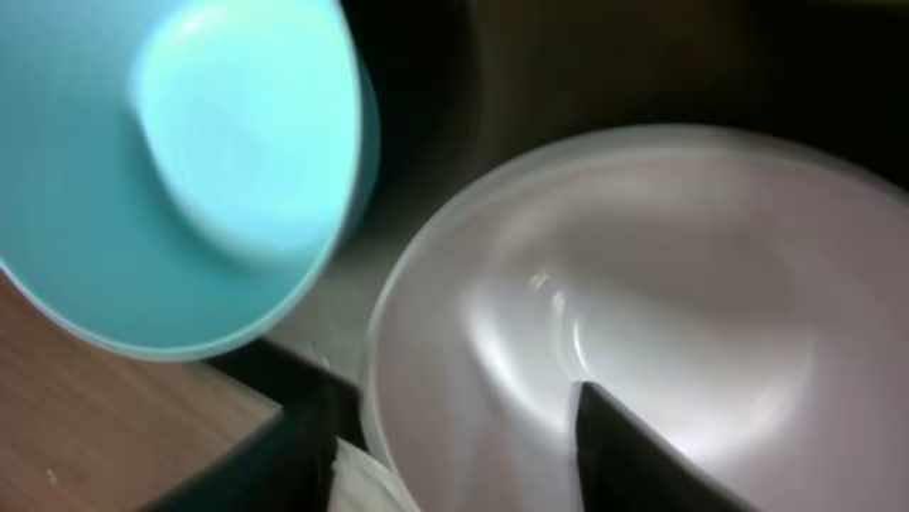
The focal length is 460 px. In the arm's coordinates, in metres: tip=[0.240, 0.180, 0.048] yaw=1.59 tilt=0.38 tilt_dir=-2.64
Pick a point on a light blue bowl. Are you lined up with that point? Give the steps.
Light blue bowl: pixel (111, 258)
Spot straight below the gripper: (472, 367)
Error right in the picture ≈ -0.117 m
Error up in the picture ≈ 0.027 m
Picture right, in the arm's axes = (cos(yaw), sin(yaw)) = (cos(1.59), sin(1.59)) = (-0.019, 1.000)
Picture up, in the arm's axes = (-sin(yaw), cos(yaw)) = (-1.000, -0.019)
Move = error right × picture right + error up × picture up = -0.117 × (-0.019, 1.000) + 0.027 × (-1.000, -0.019) = (-0.025, -0.118) m
Goal = tip + move = (0.240, 0.180) + (-0.025, -0.118) = (0.215, 0.062) m
Distance to move = √((-0.025)² + (-0.118)²) = 0.121 m
Lined up (within 0.02 m)? 0.121 ≥ 0.02, so no
